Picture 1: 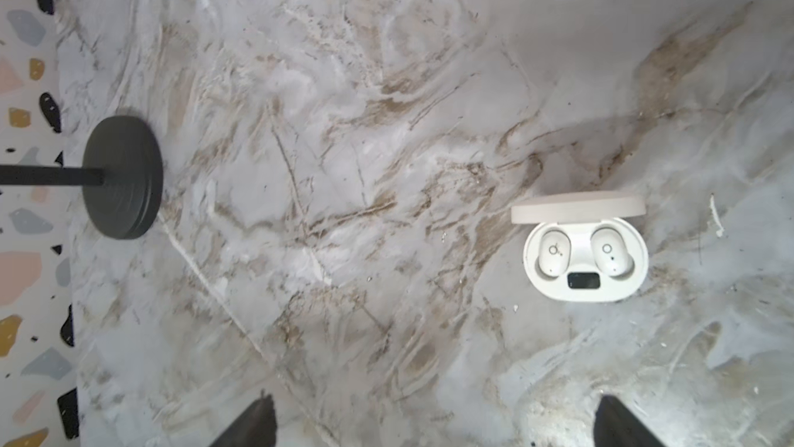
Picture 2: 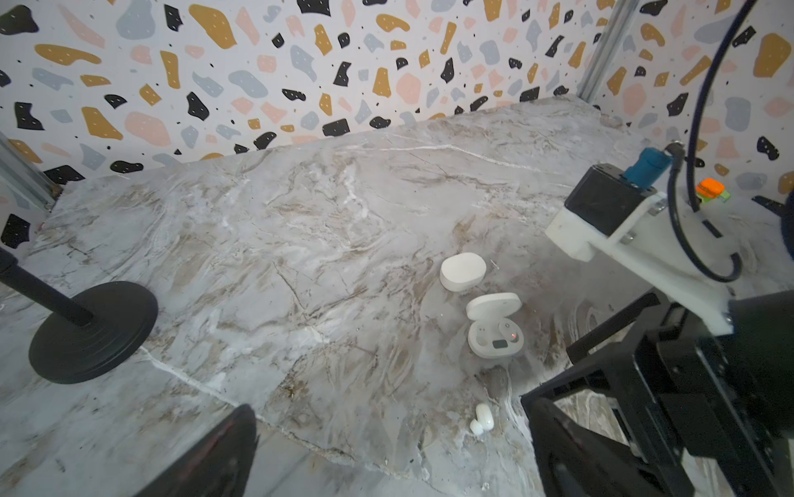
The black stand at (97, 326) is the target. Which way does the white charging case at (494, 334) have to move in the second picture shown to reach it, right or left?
Left
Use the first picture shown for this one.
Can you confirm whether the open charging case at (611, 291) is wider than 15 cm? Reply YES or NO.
NO
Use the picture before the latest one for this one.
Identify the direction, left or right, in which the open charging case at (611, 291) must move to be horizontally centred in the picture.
Left
